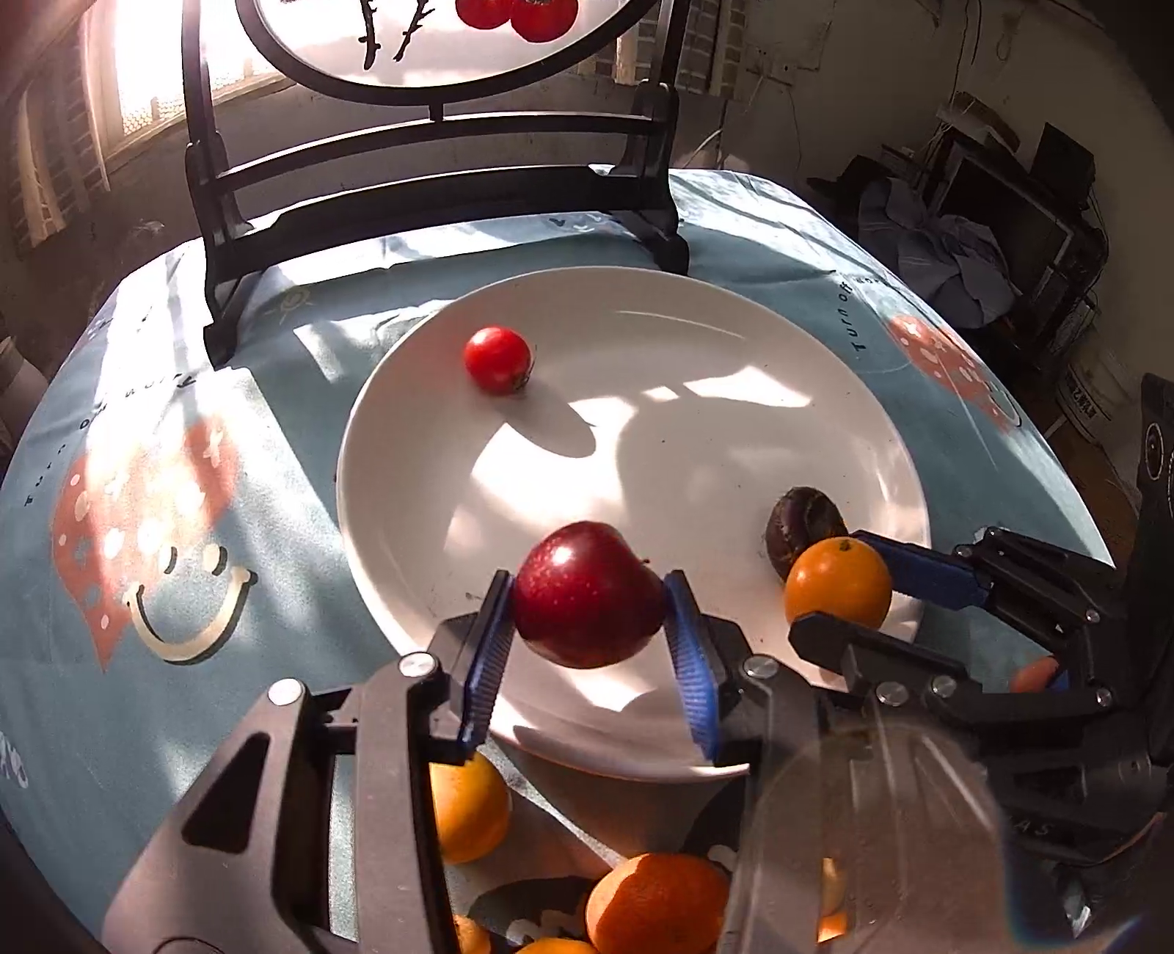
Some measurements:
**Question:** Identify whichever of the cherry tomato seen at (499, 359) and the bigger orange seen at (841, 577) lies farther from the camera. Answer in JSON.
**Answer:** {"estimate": "cherry tomato"}

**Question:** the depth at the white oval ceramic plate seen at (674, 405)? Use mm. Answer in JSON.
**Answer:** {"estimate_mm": 224}

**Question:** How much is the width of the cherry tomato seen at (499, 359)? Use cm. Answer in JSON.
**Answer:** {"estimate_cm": 3.3}

